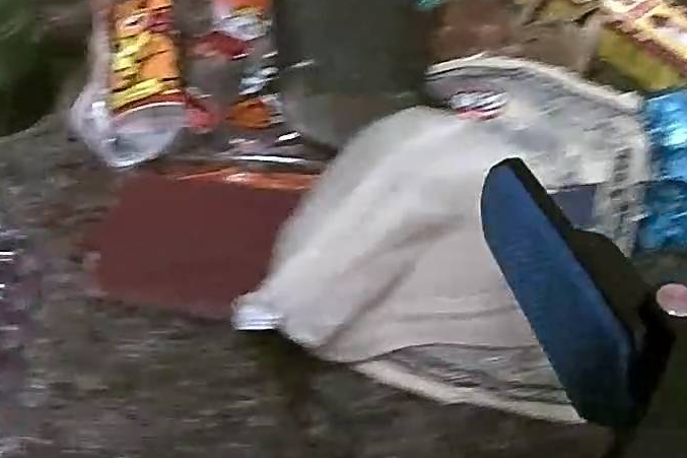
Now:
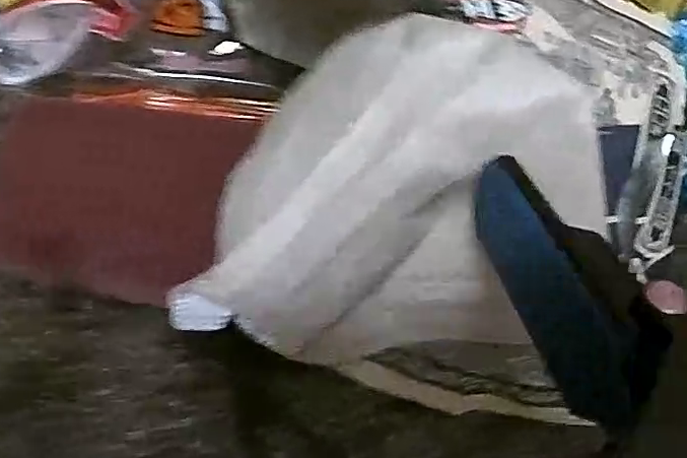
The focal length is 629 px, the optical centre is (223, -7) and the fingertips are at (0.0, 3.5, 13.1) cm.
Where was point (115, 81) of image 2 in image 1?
[202, 163]
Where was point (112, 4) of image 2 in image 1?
[201, 105]
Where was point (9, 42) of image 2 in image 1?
[121, 134]
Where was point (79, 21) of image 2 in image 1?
[176, 119]
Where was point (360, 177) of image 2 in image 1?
[362, 222]
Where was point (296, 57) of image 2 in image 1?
[336, 142]
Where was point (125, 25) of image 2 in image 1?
[211, 121]
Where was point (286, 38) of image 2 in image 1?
[332, 129]
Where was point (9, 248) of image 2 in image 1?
[119, 282]
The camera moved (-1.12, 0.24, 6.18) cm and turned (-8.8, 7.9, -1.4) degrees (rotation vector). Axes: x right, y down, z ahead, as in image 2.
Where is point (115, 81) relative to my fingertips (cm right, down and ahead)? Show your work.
In image 1: (202, 163)
Lens distortion: too large to triangulate
Depth ≈ 18.5 cm
Right of the camera = (x - centre x) · depth / focal length = (115 - 223) · 18.5 / 629 = -3.2 cm
Down from the camera = (y - centre y) · depth / focal length = (81 - (-7)) · 18.5 / 629 = 2.6 cm
Offset = (right, down, depth) - fingertips = (-3.2, 2.6, 18.5) - (0.0, 3.5, 13.1) = (-3.2, -0.9, 5.4) cm
Between the fingers? no
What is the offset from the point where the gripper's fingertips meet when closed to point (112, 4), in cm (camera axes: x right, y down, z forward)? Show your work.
In image 1: (201, 105)
Lens distortion: small
Without the rotation = (201, 105) rotated by (8.8, -7.9, 1.4) degrees = (112, 6)
Parallax in y = 6 - 4 = 2 px, too small to triangulate
Depth ≈ 19.4 cm
Right of the camera = (x - centre x) · depth / focal length = (112 - 223) · 19.4 / 629 = -3.4 cm
Down from the camera = (y - centre y) · depth / focal length = (4 - (-7)) · 19.4 / 629 = 0.3 cm
Offset = (right, down, depth) - fingertips = (-3.4, 0.3, 19.4) - (0.0, 3.5, 13.1) = (-3.4, -3.2, 6.3) cm
Between the fingers? no
